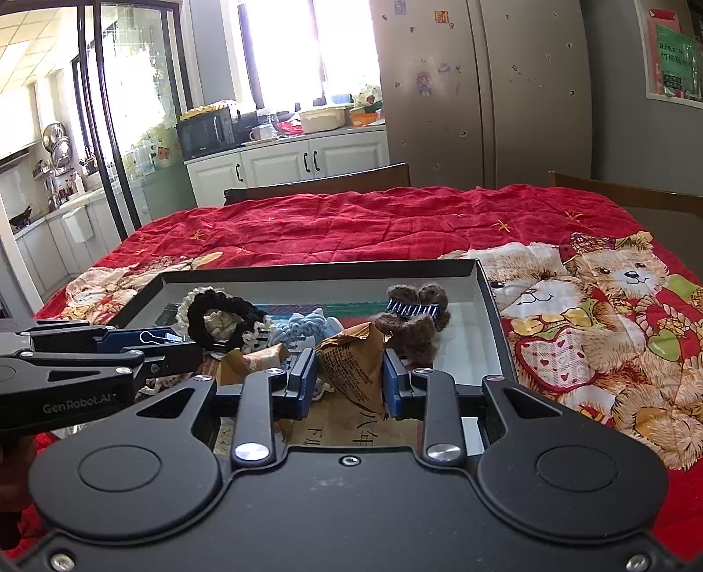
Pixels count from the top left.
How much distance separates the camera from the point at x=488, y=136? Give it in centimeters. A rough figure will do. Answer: Around 114 centimeters.
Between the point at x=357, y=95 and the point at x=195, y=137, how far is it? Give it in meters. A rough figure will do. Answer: About 1.06 meters.
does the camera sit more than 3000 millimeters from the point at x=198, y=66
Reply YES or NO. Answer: NO.
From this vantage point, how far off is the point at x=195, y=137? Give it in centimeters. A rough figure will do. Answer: About 182 centimeters.
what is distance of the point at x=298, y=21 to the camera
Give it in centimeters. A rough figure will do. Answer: Roughly 169 centimeters.
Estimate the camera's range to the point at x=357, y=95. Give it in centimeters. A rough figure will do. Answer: The point at x=357, y=95 sits about 173 centimeters away.
